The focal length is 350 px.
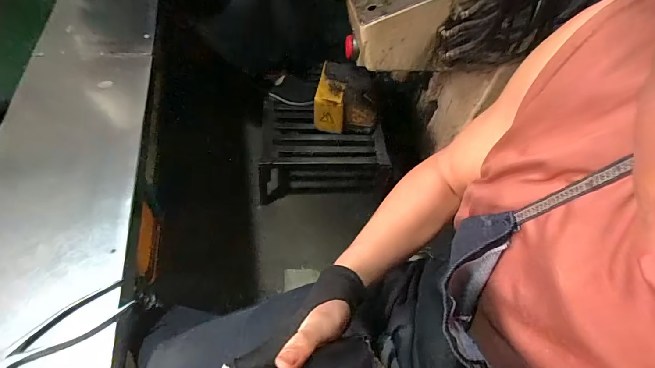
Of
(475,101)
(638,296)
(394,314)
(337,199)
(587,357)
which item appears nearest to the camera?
(638,296)

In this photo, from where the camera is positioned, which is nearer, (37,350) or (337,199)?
(37,350)

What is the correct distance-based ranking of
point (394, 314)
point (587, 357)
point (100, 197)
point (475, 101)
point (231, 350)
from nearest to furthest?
1. point (587, 357)
2. point (231, 350)
3. point (394, 314)
4. point (100, 197)
5. point (475, 101)

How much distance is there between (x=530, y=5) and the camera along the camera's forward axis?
56.8cm

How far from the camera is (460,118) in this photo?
3.755ft

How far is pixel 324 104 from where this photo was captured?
1.193 m

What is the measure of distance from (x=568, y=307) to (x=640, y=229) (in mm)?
66

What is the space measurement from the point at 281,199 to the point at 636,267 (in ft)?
4.161

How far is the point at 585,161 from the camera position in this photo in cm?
22.4

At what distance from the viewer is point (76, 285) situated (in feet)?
1.464

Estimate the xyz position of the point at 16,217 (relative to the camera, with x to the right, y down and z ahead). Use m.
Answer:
(-0.457, 0.049, 0.517)

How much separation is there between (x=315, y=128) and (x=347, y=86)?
0.629 ft

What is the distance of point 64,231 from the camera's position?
0.501 meters

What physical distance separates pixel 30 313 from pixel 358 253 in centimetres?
39.7

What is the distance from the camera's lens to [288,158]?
4.031 feet

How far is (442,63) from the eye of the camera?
2.967 ft

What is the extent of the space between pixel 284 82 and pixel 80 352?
3.864 ft

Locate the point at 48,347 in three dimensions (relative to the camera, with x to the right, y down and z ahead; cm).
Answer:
(-31.5, 18.5, 39.8)

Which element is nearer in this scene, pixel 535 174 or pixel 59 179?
pixel 535 174

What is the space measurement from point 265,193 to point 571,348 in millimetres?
1225

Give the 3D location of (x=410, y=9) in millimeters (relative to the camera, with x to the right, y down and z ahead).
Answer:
(182, -385, 775)

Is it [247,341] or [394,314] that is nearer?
[247,341]

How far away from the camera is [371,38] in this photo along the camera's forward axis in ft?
2.675
